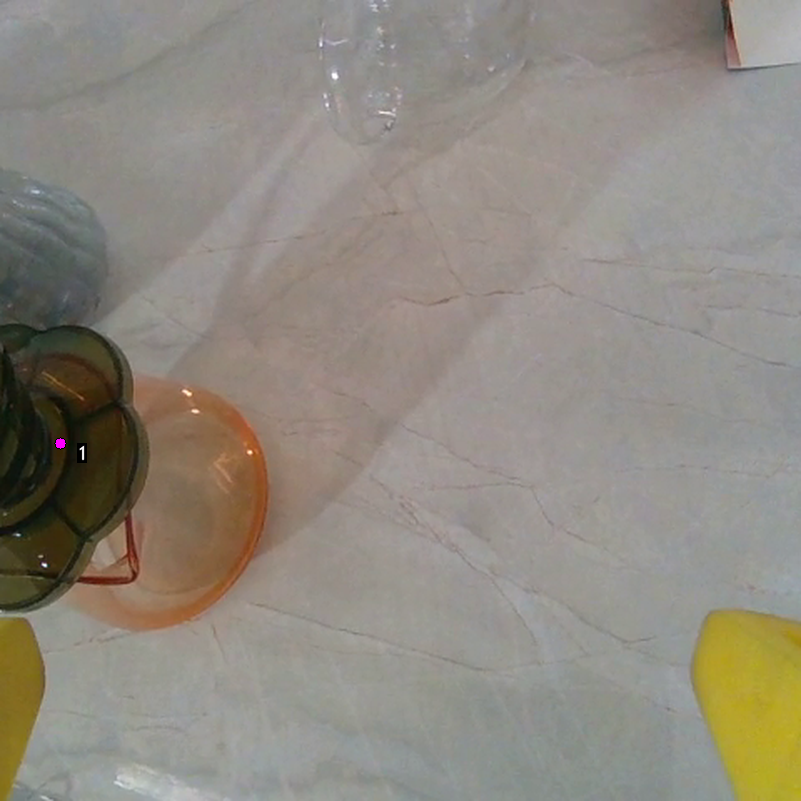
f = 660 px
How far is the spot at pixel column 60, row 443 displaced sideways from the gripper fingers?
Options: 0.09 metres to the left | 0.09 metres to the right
0.09 metres to the left
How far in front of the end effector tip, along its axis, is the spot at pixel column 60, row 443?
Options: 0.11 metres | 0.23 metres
0.11 metres
